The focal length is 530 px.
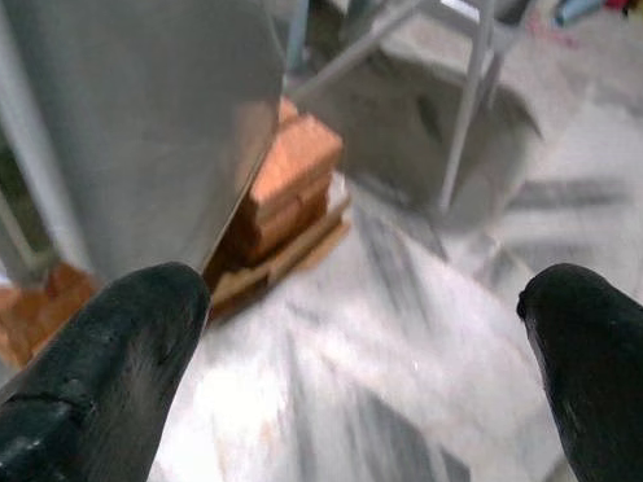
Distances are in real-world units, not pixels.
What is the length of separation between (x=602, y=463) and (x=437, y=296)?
3.049 feet

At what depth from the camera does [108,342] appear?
0.216 ft

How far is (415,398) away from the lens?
868 millimetres

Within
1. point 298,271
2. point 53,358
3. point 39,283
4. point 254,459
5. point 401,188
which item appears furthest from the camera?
point 401,188

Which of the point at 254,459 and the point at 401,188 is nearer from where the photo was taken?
the point at 254,459

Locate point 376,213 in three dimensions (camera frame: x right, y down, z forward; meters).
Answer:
(0.111, -0.056, 1.074)

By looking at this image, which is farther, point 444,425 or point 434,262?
point 434,262

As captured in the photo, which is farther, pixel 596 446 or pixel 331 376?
pixel 331 376

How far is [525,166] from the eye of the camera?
4.093 ft

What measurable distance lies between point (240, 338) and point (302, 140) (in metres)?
0.342

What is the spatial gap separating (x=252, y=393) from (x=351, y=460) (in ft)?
0.609

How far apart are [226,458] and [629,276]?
0.896 meters

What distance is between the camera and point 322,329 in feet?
2.961

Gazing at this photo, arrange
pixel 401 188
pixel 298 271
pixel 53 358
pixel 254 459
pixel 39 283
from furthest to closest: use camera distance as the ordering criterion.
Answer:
1. pixel 401 188
2. pixel 298 271
3. pixel 254 459
4. pixel 39 283
5. pixel 53 358

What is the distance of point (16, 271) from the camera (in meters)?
0.564

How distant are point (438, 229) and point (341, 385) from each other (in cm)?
40.1

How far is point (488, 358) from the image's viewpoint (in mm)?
934

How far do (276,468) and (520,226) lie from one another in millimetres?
716

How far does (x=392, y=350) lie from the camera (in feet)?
2.974

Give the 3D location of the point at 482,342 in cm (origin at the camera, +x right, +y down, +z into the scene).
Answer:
(29.2, 18.4, 94.9)

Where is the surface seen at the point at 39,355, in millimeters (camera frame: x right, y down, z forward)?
(-35, 14, 65)

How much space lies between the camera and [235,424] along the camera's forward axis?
31.11 inches

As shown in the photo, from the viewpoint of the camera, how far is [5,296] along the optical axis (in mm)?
629
